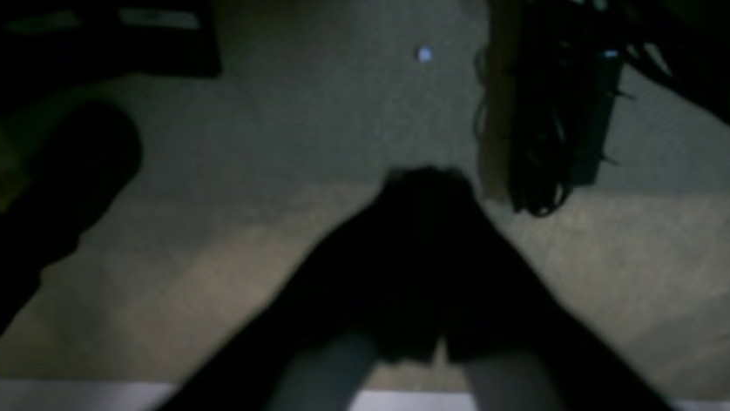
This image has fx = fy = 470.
- What depth does the camera see the point at (242, 117) at?
(A) 0.34 m (B) 1.29 m (C) 0.66 m
- A
- From the camera, how far is the point at (615, 267)?
(A) 0.37 m (B) 0.70 m
- A
- I want to know how far the point at (175, 313) is from the camera.
(A) 0.47 m (B) 0.32 m
- A
